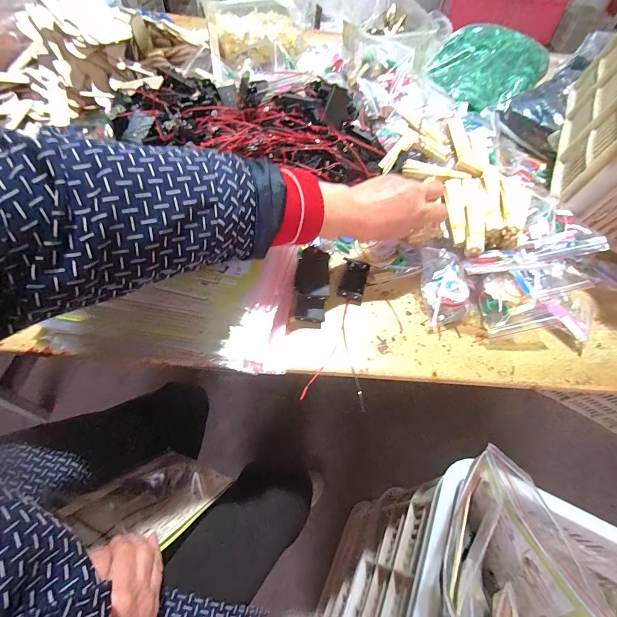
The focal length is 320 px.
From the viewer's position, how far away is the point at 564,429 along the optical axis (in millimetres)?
990

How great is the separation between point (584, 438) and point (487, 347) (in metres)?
0.908

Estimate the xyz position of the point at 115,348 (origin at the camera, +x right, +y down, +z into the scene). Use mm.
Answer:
(-203, 42, 336)

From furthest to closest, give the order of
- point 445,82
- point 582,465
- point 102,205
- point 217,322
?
point 582,465
point 445,82
point 217,322
point 102,205

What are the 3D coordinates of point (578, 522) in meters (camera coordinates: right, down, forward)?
(0.316, 0.250, 0.373)

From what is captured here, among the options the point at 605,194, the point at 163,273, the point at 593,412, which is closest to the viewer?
the point at 163,273

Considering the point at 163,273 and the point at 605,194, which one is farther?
the point at 605,194

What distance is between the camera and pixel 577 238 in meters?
0.406

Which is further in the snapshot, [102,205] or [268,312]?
[268,312]

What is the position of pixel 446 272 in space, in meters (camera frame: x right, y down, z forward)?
(0.175, -0.046, 0.405)

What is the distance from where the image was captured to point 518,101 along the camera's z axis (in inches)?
25.50

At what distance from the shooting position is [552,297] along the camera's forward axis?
0.397 metres

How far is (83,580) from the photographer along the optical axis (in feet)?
0.709

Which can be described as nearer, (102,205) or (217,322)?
(102,205)

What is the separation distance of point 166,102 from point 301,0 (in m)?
0.429

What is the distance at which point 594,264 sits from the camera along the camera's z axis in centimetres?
43.6

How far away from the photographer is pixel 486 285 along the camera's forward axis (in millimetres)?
399

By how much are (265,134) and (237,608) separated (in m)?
0.585

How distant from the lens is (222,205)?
0.831ft

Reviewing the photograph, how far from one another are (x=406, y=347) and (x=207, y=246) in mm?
247

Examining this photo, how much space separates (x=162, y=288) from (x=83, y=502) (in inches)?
11.66

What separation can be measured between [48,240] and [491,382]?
0.412m

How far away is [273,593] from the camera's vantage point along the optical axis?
0.814 m
